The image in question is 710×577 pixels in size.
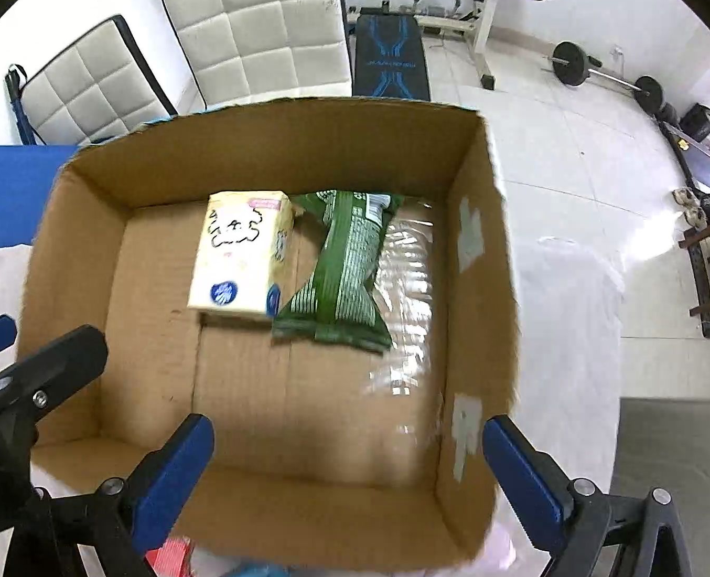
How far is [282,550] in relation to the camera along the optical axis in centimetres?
11.8

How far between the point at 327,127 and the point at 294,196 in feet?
0.20

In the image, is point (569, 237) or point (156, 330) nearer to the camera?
point (156, 330)

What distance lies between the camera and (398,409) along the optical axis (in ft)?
0.73

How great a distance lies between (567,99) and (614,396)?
1787mm

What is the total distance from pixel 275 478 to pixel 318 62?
0.83 metres

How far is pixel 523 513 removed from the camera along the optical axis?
0.213 ft

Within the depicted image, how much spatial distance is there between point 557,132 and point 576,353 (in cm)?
145.0

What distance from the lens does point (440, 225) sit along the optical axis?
25.5 centimetres

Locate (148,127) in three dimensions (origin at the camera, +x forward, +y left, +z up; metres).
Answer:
(0.173, 0.142, 0.118)

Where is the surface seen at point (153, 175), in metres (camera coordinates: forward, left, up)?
(0.229, 0.172, 0.102)

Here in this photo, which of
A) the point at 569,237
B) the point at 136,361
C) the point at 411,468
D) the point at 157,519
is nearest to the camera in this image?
the point at 157,519

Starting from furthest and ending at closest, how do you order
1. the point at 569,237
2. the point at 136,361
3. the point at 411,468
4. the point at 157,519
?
the point at 569,237 > the point at 136,361 > the point at 411,468 > the point at 157,519

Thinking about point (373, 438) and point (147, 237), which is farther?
point (147, 237)

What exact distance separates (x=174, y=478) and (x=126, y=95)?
0.89 meters

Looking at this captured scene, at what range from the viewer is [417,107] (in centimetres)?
16.8

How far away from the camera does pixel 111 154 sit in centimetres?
19.1

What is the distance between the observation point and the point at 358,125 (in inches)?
7.37

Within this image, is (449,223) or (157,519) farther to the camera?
(449,223)

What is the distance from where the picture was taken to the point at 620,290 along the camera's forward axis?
0.817ft

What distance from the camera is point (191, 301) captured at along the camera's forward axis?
0.21 meters

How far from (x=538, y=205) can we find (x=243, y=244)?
47.01 inches

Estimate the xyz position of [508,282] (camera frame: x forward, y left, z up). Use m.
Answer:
(0.141, -0.073, 0.004)
